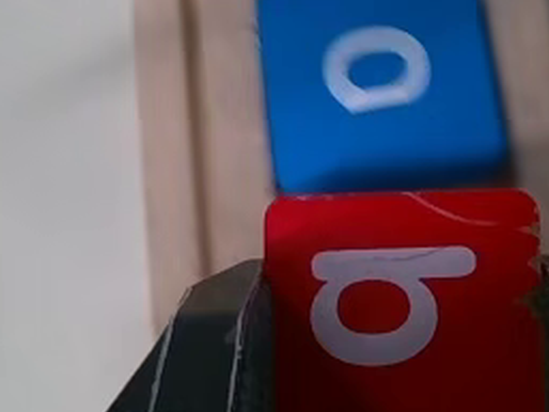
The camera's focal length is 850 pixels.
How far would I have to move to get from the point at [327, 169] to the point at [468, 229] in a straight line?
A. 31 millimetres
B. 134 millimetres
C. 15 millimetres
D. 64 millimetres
A. 31 millimetres
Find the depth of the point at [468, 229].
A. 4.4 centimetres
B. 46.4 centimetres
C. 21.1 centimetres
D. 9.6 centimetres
D. 9.6 centimetres
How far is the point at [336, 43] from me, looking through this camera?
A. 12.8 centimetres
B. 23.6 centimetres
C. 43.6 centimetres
A. 12.8 centimetres
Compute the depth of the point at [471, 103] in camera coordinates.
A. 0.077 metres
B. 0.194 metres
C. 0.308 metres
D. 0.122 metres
D. 0.122 metres
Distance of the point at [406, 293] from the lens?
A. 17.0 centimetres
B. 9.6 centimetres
B. 9.6 centimetres
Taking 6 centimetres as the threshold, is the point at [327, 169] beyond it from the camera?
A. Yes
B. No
A. Yes
